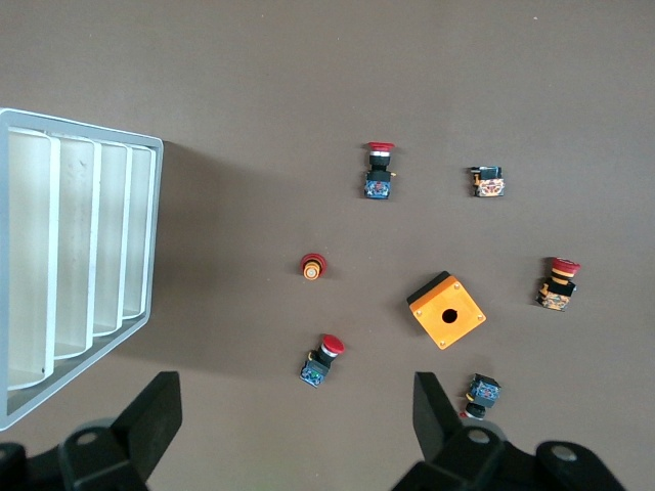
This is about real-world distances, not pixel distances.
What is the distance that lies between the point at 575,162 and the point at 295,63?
1.407 ft

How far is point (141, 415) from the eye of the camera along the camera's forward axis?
120 mm

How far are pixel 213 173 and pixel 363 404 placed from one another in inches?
17.27

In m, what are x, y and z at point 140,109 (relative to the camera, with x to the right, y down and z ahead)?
(-0.276, -0.204, 0.573)

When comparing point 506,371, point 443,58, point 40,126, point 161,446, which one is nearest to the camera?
point 161,446

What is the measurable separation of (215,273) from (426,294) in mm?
322

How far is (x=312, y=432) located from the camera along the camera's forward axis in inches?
26.15

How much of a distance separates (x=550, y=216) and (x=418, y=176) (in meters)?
0.207

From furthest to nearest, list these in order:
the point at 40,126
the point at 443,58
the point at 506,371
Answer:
the point at 506,371
the point at 443,58
the point at 40,126

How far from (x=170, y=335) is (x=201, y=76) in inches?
15.72

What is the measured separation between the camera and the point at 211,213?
0.599 m

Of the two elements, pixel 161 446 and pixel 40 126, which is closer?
pixel 161 446

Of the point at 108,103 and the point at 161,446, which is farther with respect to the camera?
the point at 108,103

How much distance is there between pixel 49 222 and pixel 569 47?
67.6 centimetres

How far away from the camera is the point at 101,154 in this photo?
1.507 feet

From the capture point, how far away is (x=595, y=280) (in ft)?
1.983

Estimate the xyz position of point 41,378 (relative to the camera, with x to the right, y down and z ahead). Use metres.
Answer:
(-0.300, 0.134, 0.408)

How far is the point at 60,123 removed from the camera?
0.377 meters

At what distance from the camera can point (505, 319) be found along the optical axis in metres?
0.619

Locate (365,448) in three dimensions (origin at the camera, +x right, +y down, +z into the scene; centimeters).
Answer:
(6.0, 33.6, 66.8)

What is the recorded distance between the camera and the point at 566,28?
0.540 m

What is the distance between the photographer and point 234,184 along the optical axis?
59.0cm

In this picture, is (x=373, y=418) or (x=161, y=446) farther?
(x=373, y=418)
